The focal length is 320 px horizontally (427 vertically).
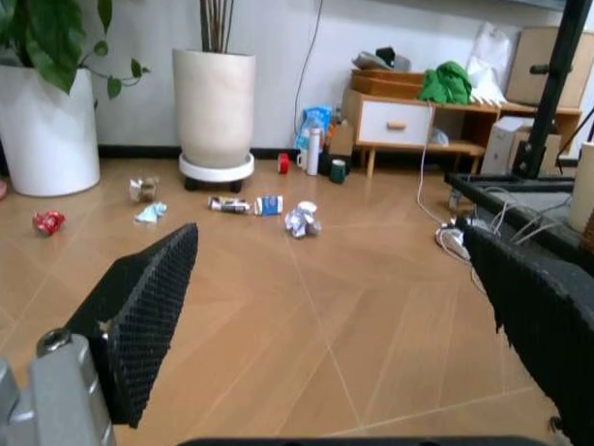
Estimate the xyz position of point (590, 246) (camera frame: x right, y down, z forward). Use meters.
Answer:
(1.031, 0.061, 1.073)

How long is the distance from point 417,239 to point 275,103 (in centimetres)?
112.2

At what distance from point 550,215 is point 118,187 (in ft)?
6.629

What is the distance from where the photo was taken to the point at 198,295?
946 millimetres

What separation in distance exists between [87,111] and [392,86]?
161.5cm

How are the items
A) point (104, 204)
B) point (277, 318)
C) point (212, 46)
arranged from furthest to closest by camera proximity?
point (212, 46)
point (104, 204)
point (277, 318)

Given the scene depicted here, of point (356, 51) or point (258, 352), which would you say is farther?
point (356, 51)

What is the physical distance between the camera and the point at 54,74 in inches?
46.63

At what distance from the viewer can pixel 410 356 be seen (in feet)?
2.781

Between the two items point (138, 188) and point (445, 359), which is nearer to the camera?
point (445, 359)

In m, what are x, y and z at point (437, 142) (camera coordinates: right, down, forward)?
(0.924, -0.396, 2.036)

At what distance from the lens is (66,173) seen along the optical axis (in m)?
1.370

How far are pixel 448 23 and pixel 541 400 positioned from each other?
79.19 inches

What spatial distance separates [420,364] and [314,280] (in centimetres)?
39.1

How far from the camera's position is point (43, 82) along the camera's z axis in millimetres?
1231

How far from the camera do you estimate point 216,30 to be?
152.9 cm

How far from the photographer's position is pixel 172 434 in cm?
61.1

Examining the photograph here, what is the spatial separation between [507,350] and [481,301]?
0.194 metres

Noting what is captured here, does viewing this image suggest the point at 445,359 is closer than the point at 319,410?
No

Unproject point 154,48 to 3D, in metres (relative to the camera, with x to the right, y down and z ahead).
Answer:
(-0.812, -0.742, 1.763)

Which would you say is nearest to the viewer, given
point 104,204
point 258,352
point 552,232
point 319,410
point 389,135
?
point 319,410

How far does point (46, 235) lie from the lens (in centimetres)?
111.9

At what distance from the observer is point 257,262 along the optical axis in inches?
44.04
